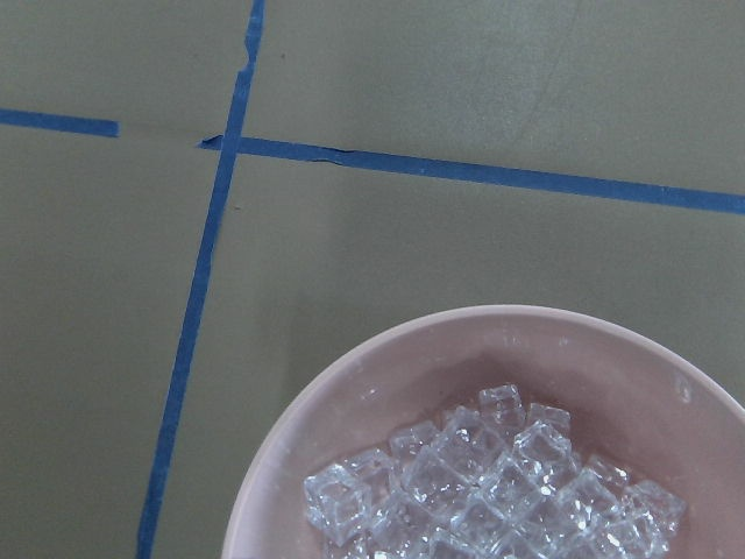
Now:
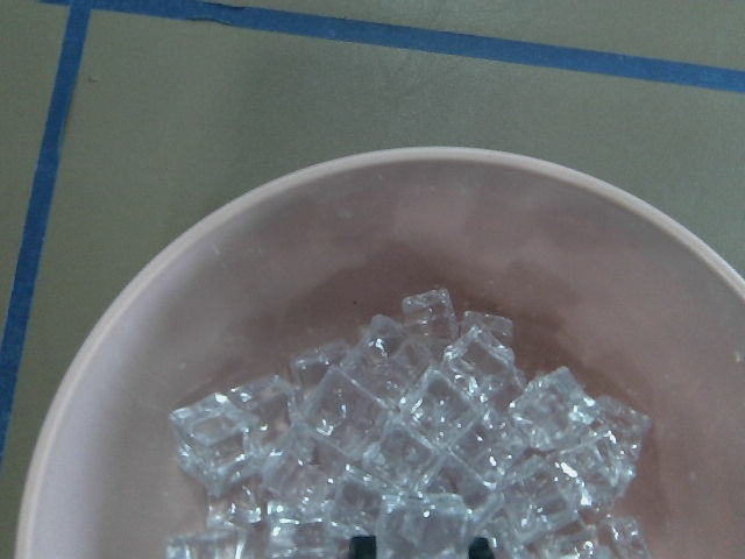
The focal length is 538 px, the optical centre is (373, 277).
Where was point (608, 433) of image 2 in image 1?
[646, 513]
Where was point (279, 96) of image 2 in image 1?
[380, 220]
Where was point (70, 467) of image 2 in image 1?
[250, 521]
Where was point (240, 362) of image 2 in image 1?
[352, 439]
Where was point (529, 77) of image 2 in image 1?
[583, 205]
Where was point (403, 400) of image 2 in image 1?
[482, 478]
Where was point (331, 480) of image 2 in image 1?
[425, 538]
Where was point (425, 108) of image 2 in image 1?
[497, 231]
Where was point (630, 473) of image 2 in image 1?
[663, 547]
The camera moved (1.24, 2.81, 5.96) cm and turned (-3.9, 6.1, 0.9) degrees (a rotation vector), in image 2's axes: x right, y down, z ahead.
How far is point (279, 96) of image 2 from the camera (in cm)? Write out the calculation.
Same point in image 1: (380, 220)
Lens distortion: small
Without the rotation = (380, 220) rotated by (3.9, -6.1, -0.9) degrees = (321, 183)
Disparity in y = 183 − 96 = 87 px
Pixels from centre = 183 − 277 = -94 px
Depth = (focal length × move down − pixels from centre × move ahead) ÷ disparity = (538 × 2.81 − (-94) × 5.96) ÷ 87 = (1511.78 − (-560.24)) ÷ 87 = 2072.02 ÷ 87 = 23.8 cm
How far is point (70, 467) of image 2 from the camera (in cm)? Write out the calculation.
Same point in image 1: (250, 521)
Lens distortion: small
Without the rotation = (250, 521) rotated by (3.9, -6.1, -0.9) degrees = (196, 487)
Disparity in x = 196 − 70 = 126 px
Pixels from centre = 196 − 373 = -177 px
Depth = (focal length × move right − pixels from centre × move ahead) ÷ disparity = (538 × 1.24 − (-177) × 5.96) ÷ 126 = (667.12 − (-1054.92)) ÷ 126 = 1722.04 ÷ 126 = 13.7 cm
